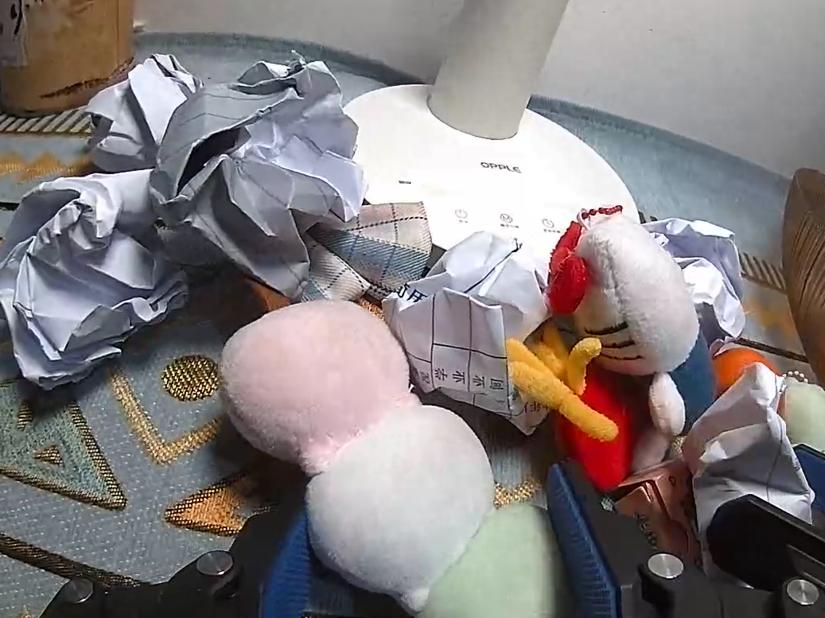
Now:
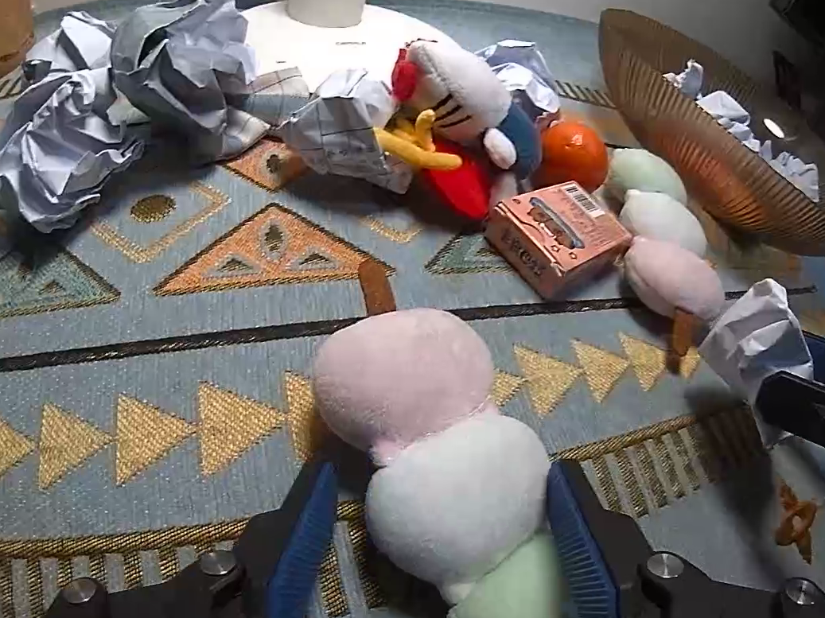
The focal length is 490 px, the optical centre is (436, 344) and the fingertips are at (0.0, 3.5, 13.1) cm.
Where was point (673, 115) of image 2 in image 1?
out of view
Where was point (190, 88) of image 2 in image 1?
[254, 233]
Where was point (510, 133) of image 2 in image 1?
[684, 383]
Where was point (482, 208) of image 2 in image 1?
[620, 475]
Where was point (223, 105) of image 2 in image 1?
[305, 254]
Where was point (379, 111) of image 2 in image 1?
[523, 317]
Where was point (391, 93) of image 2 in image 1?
[545, 292]
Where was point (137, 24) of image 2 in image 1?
[192, 118]
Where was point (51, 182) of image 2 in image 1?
[51, 332]
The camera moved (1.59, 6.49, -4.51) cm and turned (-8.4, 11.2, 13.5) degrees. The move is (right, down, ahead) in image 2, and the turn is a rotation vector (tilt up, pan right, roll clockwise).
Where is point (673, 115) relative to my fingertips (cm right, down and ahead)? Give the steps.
Match in image 1: out of view, so can't triangulate
Depth ≈ 22.7 cm
Right of the camera ≈ 13.1 cm
Down from the camera ≈ -12.7 cm
Offset = (right, down, depth) - fingertips = (13.1, -12.7, 22.7) - (0.0, 3.5, 13.1) = (13.1, -16.2, 9.6) cm
Between the fingers? no
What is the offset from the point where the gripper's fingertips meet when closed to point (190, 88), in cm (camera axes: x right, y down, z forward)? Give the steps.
Match in image 1: (254, 233)
Lens distortion: too large to triangulate
Depth ≈ 14.4 cm
Right of the camera ≈ -9.0 cm
Down from the camera ≈ -9.3 cm
Offset = (right, down, depth) - fingertips = (-9.0, -9.3, 14.4) - (0.0, 3.5, 13.1) = (-9.0, -12.8, 1.3) cm
Between the fingers? no
